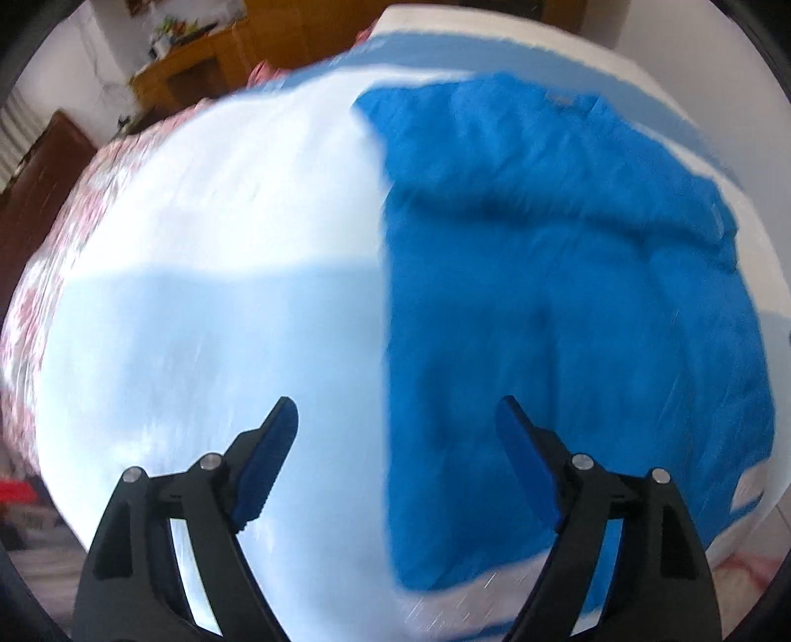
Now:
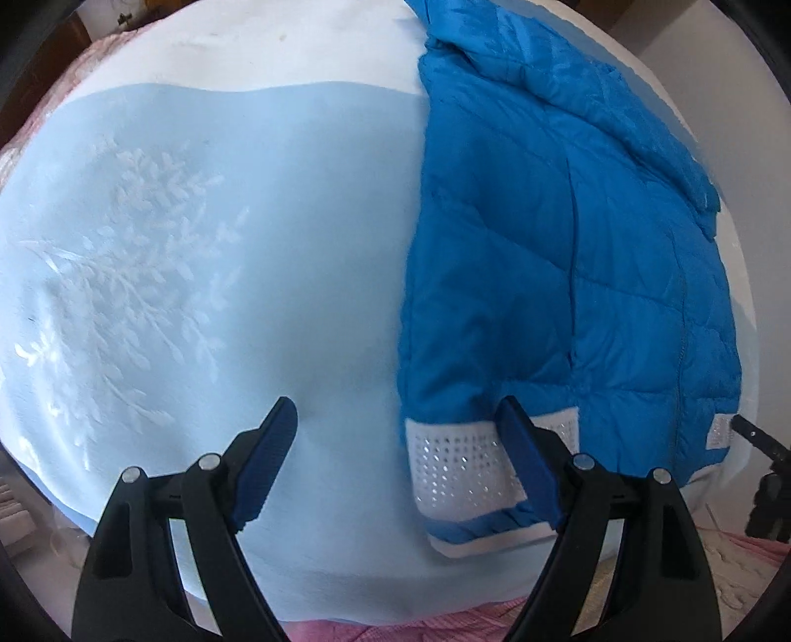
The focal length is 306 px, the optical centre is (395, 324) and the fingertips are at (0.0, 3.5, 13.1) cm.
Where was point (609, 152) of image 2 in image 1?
[600, 250]
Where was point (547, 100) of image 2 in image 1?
[524, 218]
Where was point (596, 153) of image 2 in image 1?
[584, 262]
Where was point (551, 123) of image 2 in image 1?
[531, 247]
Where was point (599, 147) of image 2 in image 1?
[589, 250]
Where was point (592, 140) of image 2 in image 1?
[579, 244]
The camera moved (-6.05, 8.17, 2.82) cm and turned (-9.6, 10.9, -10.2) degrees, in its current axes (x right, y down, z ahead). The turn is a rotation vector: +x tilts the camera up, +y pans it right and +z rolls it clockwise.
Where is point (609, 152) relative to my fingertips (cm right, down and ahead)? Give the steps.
Same point in image 1: (600, 250)
Lens distortion: too large to triangulate
Depth ≈ 17.1 cm
Right of the camera ≈ 17.3 cm
Down from the camera ≈ -14.0 cm
Offset = (right, down, depth) − fingertips = (17.3, -14.0, 17.1) − (0.0, 3.5, 13.1) = (17.3, -17.5, 4.0) cm
Between the fingers? no
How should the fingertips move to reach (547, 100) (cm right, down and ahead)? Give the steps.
Same point in image 1: (524, 218)
Lens distortion: too large to triangulate
Depth ≈ 17.9 cm
Right of the camera ≈ 12.7 cm
Down from the camera ≈ -18.7 cm
Offset = (right, down, depth) − fingertips = (12.7, -18.7, 17.9) − (0.0, 3.5, 13.1) = (12.7, -22.2, 4.8) cm
Between the fingers? no
